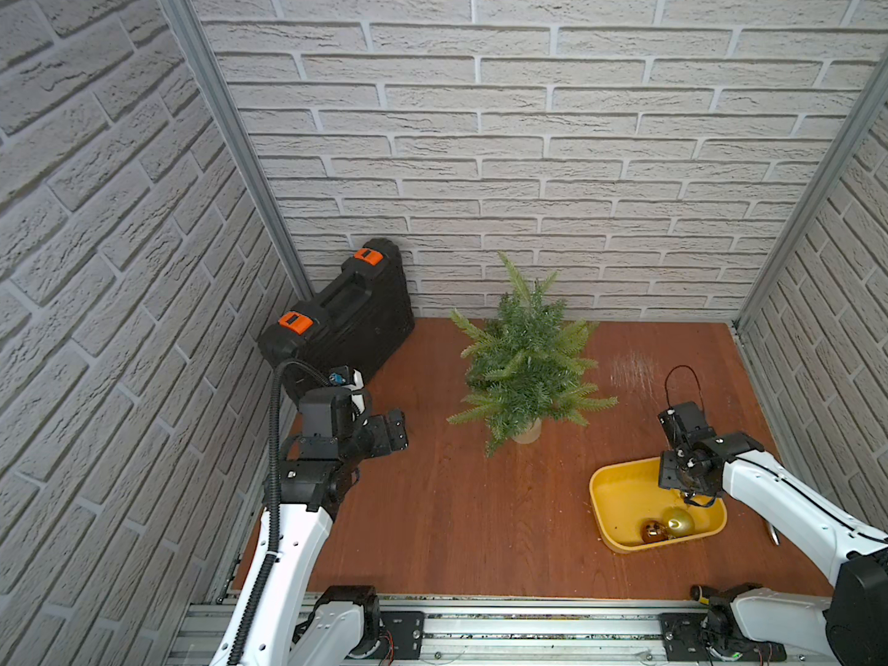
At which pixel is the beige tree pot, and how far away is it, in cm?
(533, 432), 97.0 cm
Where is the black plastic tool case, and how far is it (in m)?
(355, 319), 0.935 m
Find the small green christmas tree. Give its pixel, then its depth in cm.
(521, 370), 82.8 cm
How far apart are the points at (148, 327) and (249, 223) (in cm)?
36.7
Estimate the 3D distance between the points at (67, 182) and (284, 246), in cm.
51.1
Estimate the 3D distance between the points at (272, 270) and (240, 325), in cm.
19.5
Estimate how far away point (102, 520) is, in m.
0.604
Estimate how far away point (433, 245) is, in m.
1.096
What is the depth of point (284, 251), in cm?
106.2
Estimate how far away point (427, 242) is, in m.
1.087
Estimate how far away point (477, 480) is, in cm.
94.1
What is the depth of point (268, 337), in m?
0.827
